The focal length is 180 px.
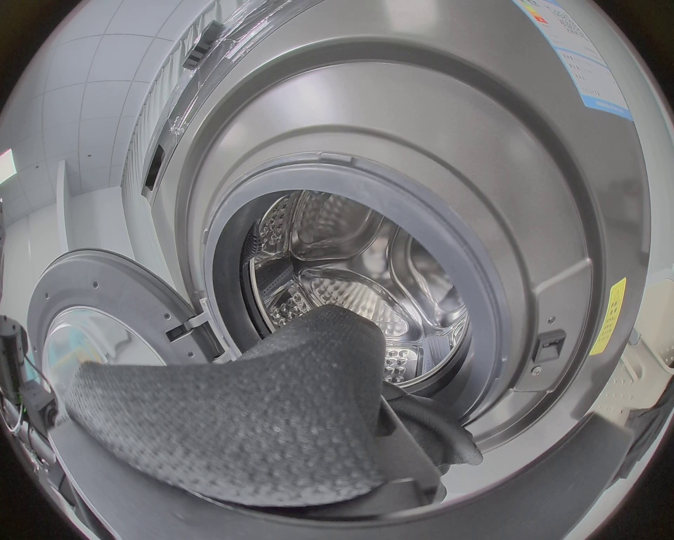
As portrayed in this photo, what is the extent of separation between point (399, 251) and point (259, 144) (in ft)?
1.091

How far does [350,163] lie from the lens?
0.299 ft

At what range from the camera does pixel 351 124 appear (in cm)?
8.5

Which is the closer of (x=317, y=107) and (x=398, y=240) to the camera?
(x=317, y=107)

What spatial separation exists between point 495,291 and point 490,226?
35 millimetres

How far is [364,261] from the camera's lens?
0.428 meters

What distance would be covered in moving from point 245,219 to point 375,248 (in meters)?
0.292

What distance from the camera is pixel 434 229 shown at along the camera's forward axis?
3.31 inches

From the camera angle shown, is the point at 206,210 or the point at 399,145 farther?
the point at 206,210

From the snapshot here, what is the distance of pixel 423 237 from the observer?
88 mm

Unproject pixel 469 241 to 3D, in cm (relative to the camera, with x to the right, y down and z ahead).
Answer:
(6.7, -1.4, 7.9)

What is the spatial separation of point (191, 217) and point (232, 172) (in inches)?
4.17

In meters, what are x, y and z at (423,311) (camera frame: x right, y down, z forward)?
(0.206, 0.102, 0.406)

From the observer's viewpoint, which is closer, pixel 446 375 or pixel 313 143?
pixel 313 143

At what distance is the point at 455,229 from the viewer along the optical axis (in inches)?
3.17

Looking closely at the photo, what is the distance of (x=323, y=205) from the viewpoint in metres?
0.440

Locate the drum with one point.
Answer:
(351, 267)

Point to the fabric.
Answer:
(246, 422)

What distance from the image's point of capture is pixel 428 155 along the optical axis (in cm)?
7.6
